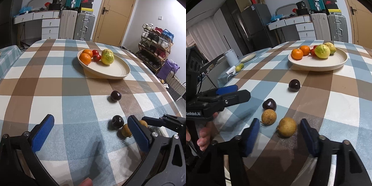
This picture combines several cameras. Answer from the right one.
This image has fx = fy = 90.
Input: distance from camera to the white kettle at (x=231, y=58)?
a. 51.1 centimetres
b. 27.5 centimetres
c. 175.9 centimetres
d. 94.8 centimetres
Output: d
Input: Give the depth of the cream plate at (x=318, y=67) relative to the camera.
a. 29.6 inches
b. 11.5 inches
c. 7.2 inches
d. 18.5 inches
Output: c
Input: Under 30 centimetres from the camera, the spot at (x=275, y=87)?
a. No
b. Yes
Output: b
